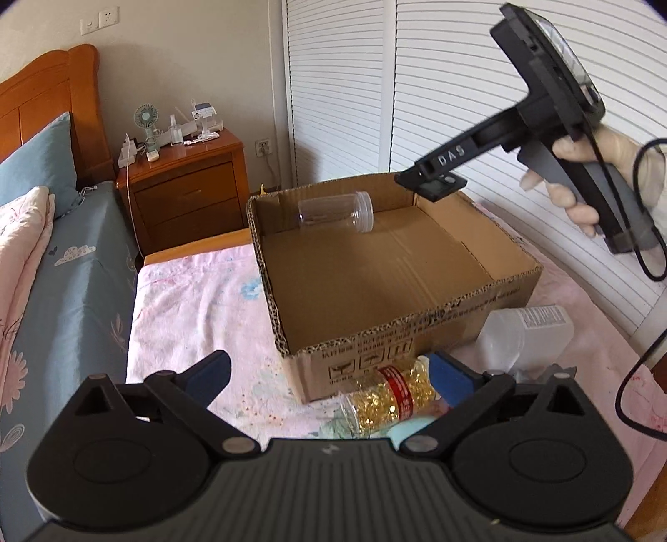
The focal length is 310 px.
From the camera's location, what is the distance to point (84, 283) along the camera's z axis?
498 millimetres

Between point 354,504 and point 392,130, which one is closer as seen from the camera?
point 354,504

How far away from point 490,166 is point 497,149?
0.140ft

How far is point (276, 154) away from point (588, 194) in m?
1.510

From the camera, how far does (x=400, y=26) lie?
21.48 inches

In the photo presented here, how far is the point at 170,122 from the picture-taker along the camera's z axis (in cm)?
105.0

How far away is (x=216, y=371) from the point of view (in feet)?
0.400

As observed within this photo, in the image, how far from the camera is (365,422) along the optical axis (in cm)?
20.6

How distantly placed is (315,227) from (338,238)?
3.1 centimetres

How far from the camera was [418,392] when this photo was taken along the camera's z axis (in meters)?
0.211

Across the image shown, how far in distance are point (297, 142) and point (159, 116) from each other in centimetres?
66.0

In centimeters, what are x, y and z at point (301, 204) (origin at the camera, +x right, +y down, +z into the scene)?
(-3.5, -9.0, 36.2)

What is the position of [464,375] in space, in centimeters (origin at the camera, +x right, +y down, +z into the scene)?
(5.0, 3.6, 10.5)

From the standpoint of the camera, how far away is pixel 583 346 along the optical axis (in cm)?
25.9

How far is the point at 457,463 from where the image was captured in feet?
0.165

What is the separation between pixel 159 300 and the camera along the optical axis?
333 millimetres

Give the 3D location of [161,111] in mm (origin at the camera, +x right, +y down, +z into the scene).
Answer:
(-721, -718, 1039)

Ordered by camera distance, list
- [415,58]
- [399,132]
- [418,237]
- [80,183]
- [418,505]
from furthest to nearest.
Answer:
[80,183], [399,132], [415,58], [418,237], [418,505]

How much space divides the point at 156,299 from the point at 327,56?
0.996 metres

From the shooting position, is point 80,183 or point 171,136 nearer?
point 80,183

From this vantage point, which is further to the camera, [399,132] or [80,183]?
[80,183]

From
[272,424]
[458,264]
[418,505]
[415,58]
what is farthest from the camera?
[415,58]

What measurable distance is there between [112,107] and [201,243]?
107.7 cm
